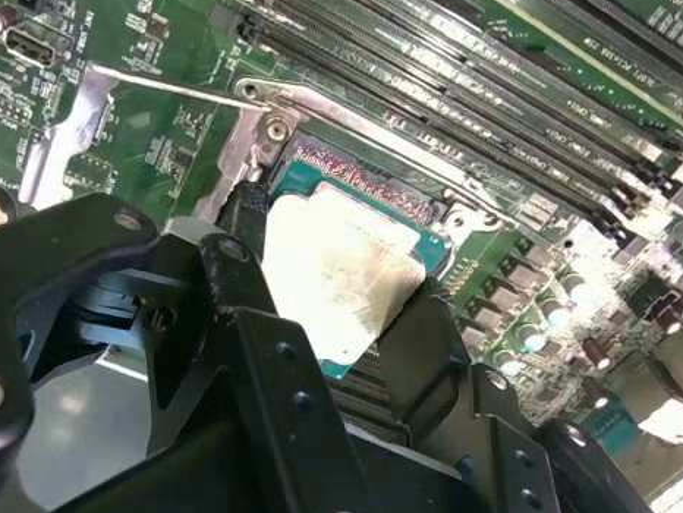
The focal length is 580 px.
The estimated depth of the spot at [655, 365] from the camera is 238 millimeters.
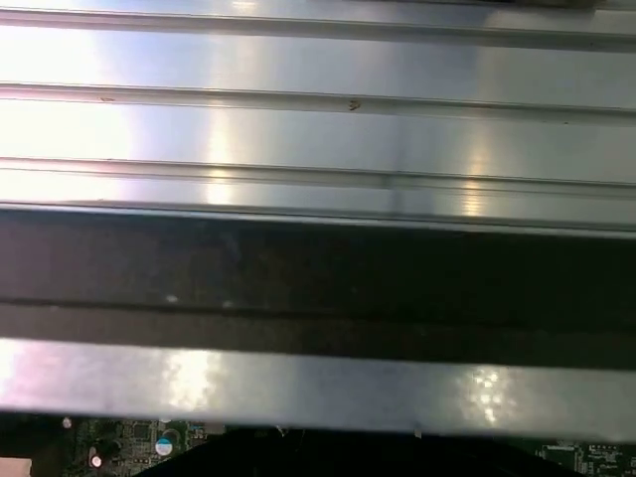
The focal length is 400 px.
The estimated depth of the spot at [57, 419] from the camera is 182 millimeters.
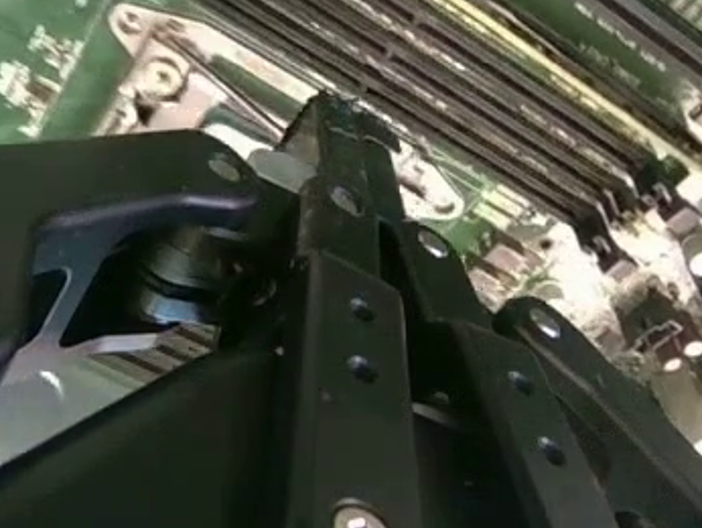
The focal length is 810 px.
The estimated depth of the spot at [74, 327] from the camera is 99 millimeters.
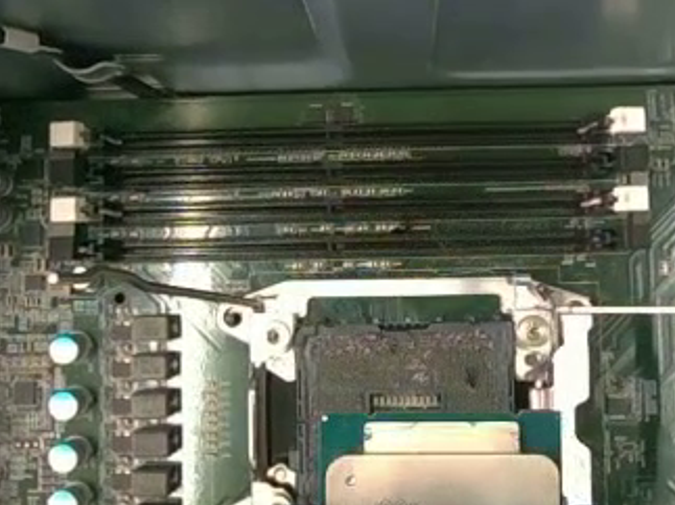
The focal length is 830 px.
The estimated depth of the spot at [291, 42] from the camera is 198 millimeters.
